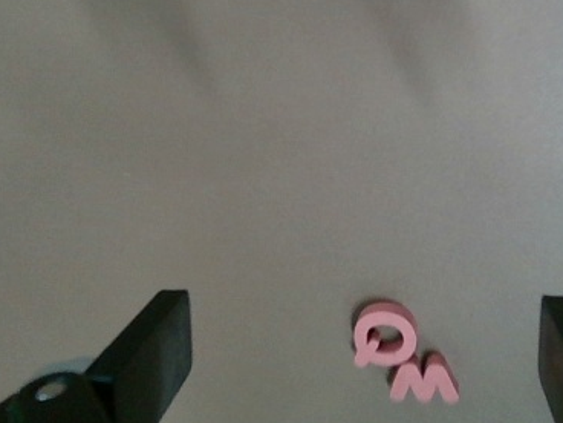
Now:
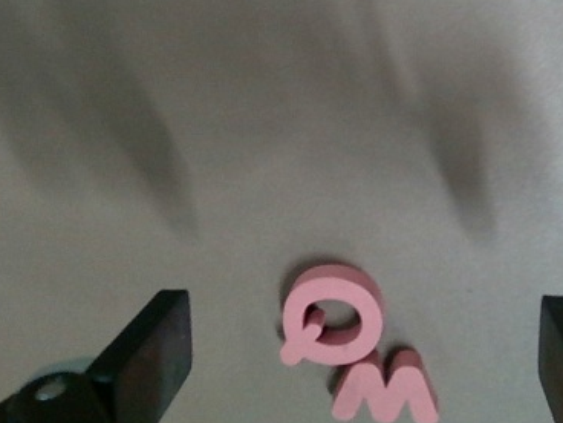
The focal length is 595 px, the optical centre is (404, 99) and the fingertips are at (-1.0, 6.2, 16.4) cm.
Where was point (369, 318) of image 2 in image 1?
[408, 335]
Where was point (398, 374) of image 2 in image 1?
[429, 370]
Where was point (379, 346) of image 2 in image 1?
[417, 352]
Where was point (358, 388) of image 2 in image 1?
[405, 379]
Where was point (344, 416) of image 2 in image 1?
[398, 398]
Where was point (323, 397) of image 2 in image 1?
[384, 387]
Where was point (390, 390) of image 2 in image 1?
[426, 380]
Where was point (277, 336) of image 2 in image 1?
[351, 349]
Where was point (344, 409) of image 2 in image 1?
[398, 394]
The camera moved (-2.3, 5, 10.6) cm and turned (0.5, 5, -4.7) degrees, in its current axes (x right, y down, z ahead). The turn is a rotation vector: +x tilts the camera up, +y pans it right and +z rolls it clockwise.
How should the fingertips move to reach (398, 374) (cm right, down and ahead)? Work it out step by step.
In image 1: (429, 370)
Lens distortion: small
Corrected for the turn = (429, 370) rotated by (-0.5, -5, 4.7) degrees = (354, 376)
Disparity in x = 354 − 398 = -44 px
Pixels from centre = 354 − 404 = -50 px
Depth = (focal length × move right − pixels from centre × move ahead) ÷ disparity = (595 × (-2.3) − (-50) × 10.6) ÷ (-44) = (-1368.5 − (-530)) ÷ (-44) = -838.5 ÷ (-44) = 19.1 cm
Right of the camera = (x − centre x) × depth ÷ focal length = (398 − 404) × 19.1 ÷ 595 = -0.2 cm
Down from the camera = (y − centre y) × depth ÷ focal length = (374 − 99) × 19.1 ÷ 595 = 8.8 cm
From the fingertips = (right, down, depth) − fingertips = (-0.2, 8.8, 19.1) − (-1.0, 6.2, 16.4) = (0.8, 2.6, 2.7) cm
Is that point where the fingertips would close? no
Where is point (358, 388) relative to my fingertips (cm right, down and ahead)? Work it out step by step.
In image 1: (405, 379)
Lens distortion: small
Corrected for the turn = (405, 379) rotated by (-0.5, -5, 4.7) degrees = (329, 384)
Disparity in x = 329 − 358 = -29 px
Pixels from centre = 329 − 404 = -75 px
Depth = (focal length × move right − pixels from centre × move ahead) ÷ disparity = (595 × (-2.3) − (-75) × 10.6) ÷ (-29) = (-1368.5 − (-795)) ÷ (-29) = -573.5 ÷ (-29) = 19.8 cm
Right of the camera = (x − centre x) × depth ÷ focal length = (358 − 404) × 19.8 ÷ 595 = -1.5 cm
Down from the camera = (y − centre y) × depth ÷ focal length = (388 − 99) × 19.8 ÷ 595 = 9.6 cm
From the fingertips = (right, down, depth) − fingertips = (-1.5, 9.6, 19.8) − (-1.0, 6.2, 16.4) = (-0.5, 3.4, 3.4) cm
Is that point where the fingertips would close? no
